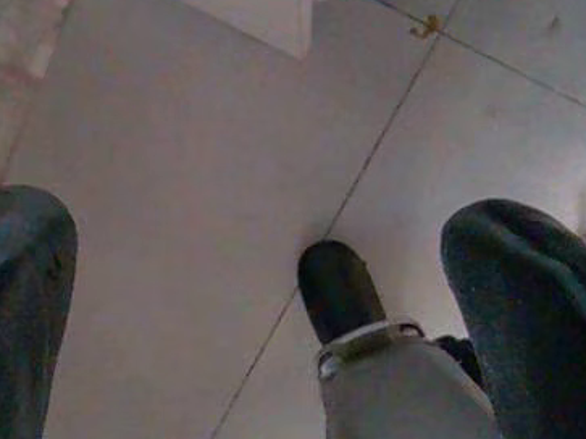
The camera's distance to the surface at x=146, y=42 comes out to 0.648m.
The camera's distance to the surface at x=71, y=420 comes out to 0.684m.
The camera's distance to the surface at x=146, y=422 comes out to 0.682m.
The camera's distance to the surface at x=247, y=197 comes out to 0.658m.
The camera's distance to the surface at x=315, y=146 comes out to 0.652m.
